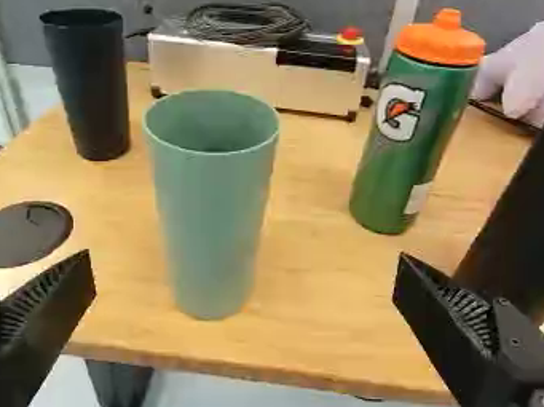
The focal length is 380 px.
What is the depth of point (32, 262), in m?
0.346
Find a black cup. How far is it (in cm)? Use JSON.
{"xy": [83, 39], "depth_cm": 39.2}
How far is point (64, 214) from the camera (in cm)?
39.6
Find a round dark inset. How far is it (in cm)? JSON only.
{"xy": [16, 235], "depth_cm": 36.9}
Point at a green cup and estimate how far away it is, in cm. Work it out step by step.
Position in the image: (211, 139)
Endpoints: (211, 91), (211, 318)
Apparent span = 318 - 91 = 227 px
Actual span: about 17.6 cm
Distance = focal length * actual span / apparent span = 380 * 17.6 / 227 = 29.5 cm
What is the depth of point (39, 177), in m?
0.449
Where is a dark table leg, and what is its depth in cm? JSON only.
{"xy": [120, 383], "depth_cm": 74.7}
